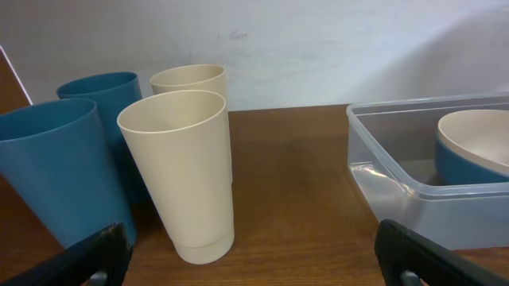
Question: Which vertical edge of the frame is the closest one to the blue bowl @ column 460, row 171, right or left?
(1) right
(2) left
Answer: (1) right

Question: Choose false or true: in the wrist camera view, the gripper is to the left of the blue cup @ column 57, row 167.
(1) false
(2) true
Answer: (1) false

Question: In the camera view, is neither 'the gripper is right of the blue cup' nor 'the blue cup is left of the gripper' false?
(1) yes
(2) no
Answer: (1) yes

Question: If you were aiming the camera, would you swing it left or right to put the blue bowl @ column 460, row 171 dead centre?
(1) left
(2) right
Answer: (2) right

